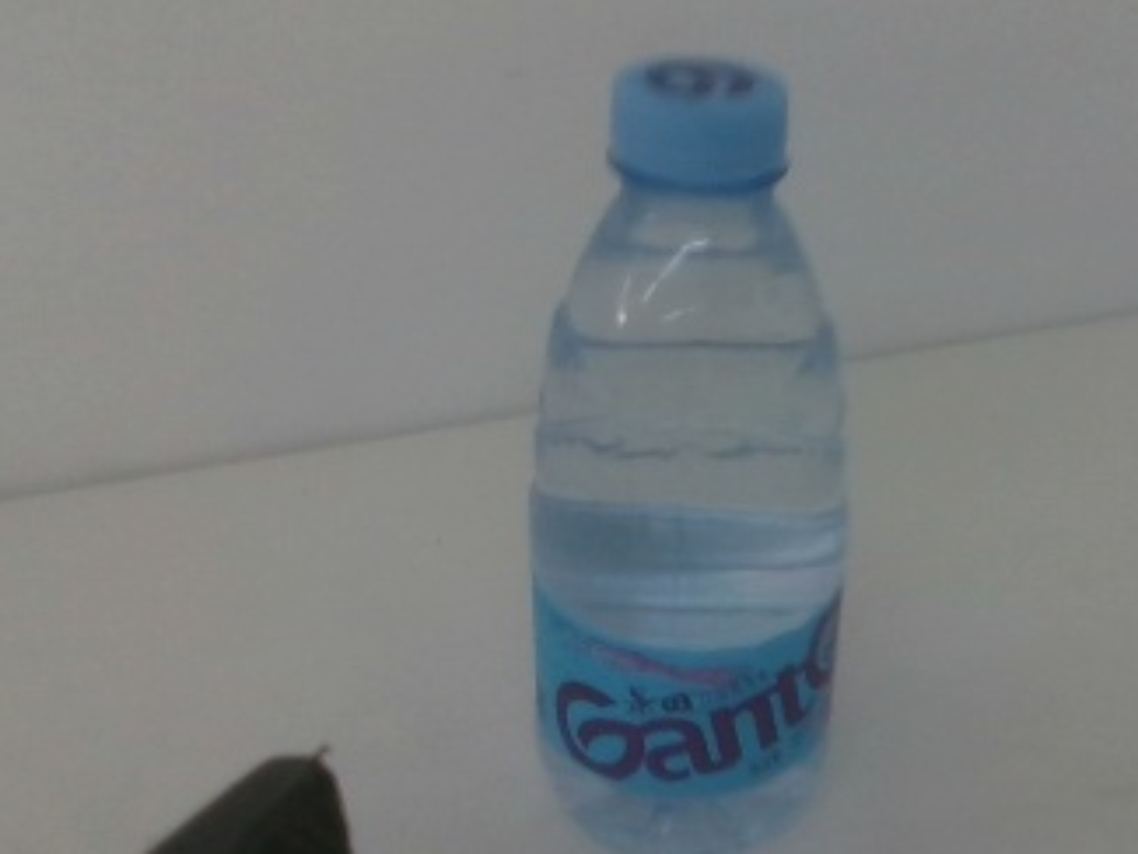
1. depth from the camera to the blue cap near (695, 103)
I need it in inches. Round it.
Roughly 11 in.
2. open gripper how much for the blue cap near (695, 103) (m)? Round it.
0.03 m
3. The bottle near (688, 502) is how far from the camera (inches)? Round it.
Somewhere near 12 in.
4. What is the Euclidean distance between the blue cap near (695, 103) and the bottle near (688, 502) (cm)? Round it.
approx 7 cm
